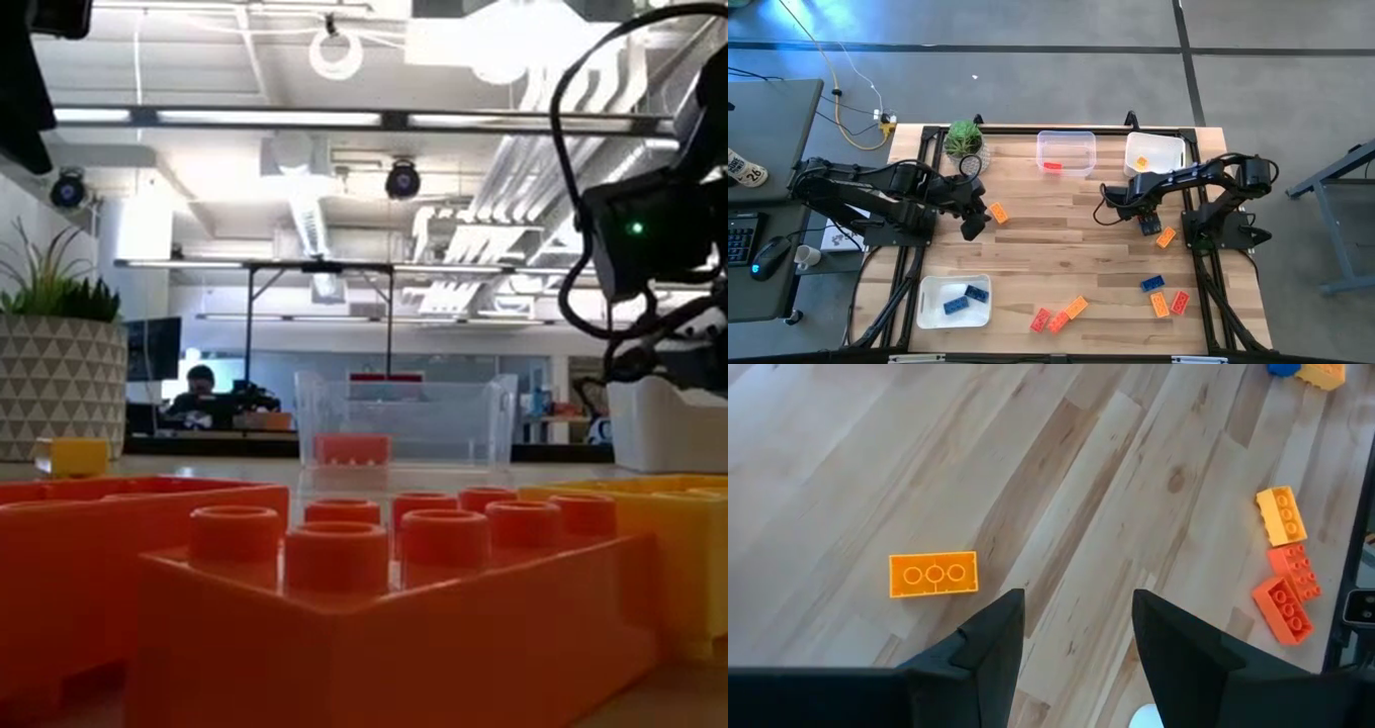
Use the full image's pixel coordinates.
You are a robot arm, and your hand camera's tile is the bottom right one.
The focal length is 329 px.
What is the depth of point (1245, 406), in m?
0.409
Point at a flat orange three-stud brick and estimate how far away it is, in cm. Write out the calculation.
Pixel: (934, 574)
Opposite edges: (888, 577), (978, 572)
Apparent span = √((978 - 888)² + (577 - 572)²) = 90 px
Real span ≈ 6.5 cm
Distance = focal length × real span / apparent span = 329 × 6.5 / 90 = 23.8 cm
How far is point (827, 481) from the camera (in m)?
0.256
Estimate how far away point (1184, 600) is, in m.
0.329
